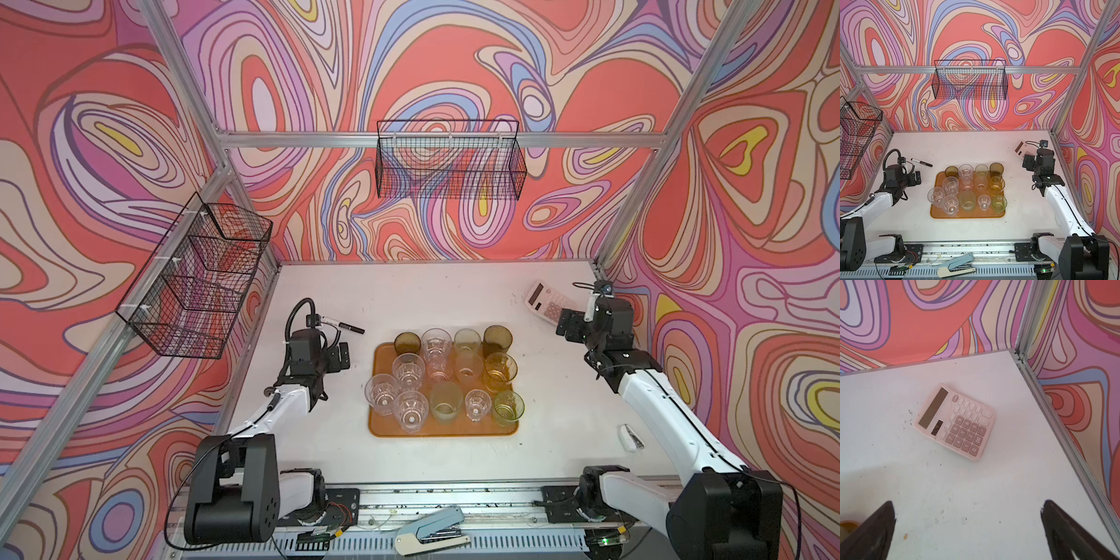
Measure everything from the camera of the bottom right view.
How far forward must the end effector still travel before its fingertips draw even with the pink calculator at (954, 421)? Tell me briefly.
Estimated 22.5 centimeters.
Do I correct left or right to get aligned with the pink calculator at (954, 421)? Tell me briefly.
Confirmed: left.
